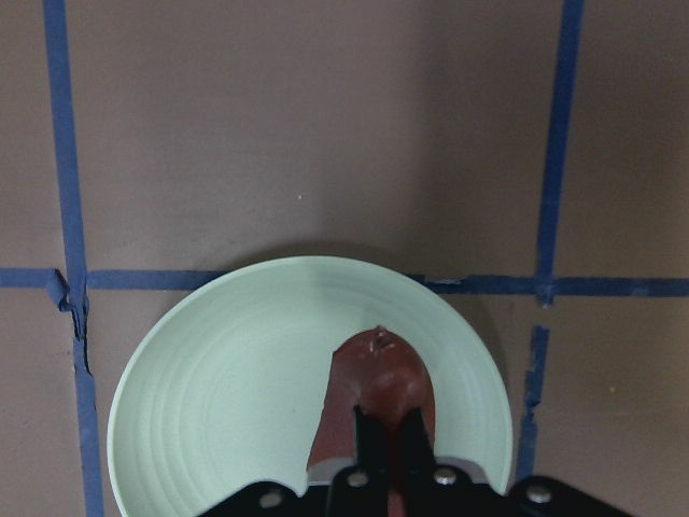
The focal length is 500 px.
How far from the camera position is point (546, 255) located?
0.257m

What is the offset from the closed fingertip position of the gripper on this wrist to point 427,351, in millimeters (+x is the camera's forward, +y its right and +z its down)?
(94, 29, -11)

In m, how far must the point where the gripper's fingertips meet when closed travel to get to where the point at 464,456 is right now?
0.122

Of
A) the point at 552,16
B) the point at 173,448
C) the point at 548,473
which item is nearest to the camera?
the point at 552,16

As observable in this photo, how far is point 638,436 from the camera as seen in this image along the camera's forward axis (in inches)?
10.94

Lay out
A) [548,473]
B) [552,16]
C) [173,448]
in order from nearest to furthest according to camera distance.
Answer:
[552,16] → [173,448] → [548,473]

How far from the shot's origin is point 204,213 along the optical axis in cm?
24.7

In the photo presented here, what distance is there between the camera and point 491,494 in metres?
0.113

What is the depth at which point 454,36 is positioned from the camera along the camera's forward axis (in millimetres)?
236

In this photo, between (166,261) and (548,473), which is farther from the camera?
(548,473)

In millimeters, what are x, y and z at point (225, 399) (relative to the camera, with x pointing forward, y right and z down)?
(259, -63, 72)

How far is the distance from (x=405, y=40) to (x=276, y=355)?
0.547 feet

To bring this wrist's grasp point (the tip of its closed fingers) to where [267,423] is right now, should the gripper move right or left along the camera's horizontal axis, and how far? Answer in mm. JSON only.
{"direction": "left", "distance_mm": 54}

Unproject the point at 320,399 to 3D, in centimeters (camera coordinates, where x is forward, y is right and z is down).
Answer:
(26.1, -1.4, 7.2)

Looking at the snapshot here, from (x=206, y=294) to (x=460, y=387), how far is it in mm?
134

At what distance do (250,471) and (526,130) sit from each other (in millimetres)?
226

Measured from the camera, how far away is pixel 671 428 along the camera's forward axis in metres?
0.278

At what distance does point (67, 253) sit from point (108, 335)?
4.6 cm

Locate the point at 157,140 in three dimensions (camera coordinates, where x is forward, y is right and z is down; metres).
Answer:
(0.240, -0.091, -0.058)

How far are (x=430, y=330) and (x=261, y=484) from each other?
15.0 cm

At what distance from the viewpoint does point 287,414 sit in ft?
0.860

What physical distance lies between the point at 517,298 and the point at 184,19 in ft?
0.696

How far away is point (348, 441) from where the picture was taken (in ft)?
0.508

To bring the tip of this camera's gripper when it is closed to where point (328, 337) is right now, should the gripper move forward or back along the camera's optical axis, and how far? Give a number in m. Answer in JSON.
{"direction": "forward", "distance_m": 0.095}

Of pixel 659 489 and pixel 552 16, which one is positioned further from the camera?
pixel 659 489

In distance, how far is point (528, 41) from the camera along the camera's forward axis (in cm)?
23.7
